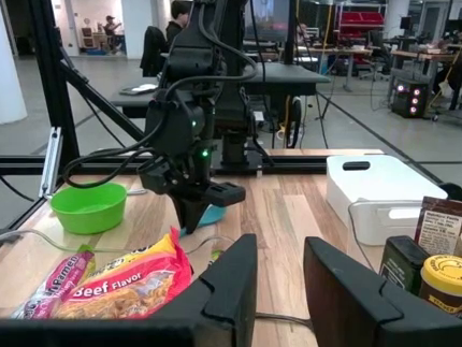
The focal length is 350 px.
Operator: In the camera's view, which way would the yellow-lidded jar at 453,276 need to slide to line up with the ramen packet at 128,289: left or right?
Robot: left
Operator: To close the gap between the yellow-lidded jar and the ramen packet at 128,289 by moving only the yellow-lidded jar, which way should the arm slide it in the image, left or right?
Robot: left
